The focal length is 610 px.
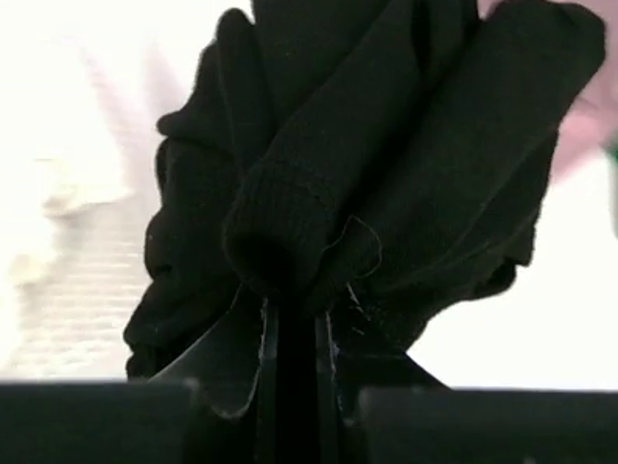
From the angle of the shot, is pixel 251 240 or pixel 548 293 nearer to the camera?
pixel 251 240

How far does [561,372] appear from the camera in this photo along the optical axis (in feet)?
1.58

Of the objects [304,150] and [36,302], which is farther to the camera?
[36,302]

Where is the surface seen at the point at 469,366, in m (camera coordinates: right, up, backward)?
(0.124, -0.104, -0.474)

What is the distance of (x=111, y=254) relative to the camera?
0.46m

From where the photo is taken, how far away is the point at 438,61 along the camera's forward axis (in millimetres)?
144

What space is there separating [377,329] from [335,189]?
0.03 meters

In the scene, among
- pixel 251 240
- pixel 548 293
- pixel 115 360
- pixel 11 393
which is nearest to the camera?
pixel 11 393

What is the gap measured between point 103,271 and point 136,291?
0.03 metres

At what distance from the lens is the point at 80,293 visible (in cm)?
45.2

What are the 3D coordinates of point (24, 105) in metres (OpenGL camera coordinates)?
(-0.218, 0.097, -0.460)

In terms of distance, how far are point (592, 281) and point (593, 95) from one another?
0.15 meters

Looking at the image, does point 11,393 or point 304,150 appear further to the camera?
point 304,150

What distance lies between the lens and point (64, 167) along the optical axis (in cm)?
44.2

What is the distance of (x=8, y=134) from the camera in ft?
1.48

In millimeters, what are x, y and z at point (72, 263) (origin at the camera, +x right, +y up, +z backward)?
(-177, -24, -455)

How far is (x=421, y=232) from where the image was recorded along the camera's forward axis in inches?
5.11

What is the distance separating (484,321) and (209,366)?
0.43 m

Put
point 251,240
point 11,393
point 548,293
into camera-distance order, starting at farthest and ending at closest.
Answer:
point 548,293, point 251,240, point 11,393

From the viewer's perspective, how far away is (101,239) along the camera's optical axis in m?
0.46

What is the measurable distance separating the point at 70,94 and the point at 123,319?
0.606 ft

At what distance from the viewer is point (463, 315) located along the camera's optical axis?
0.48m

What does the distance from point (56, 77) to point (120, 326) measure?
0.676ft
